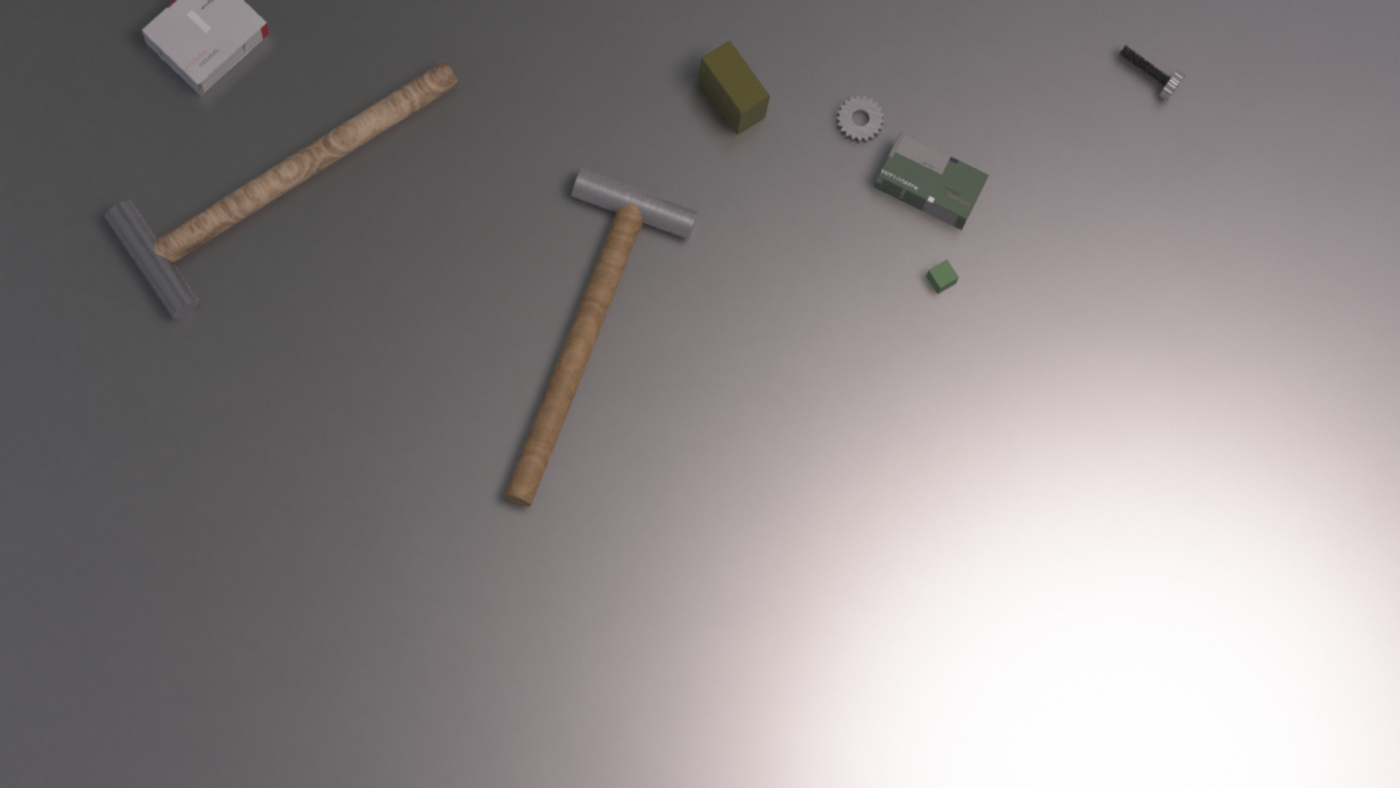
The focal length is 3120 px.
| pixel (69,275) z-depth | 2.72 metres. |
| the box at (733,87) depth (from camera) | 2.74 metres. |
| the bolt at (1153,72) camera distance | 2.81 metres. |
| sensor-to-hammer at (262,190) distance | 2.73 metres. |
| pixel (592,182) observed depth | 2.74 metres. |
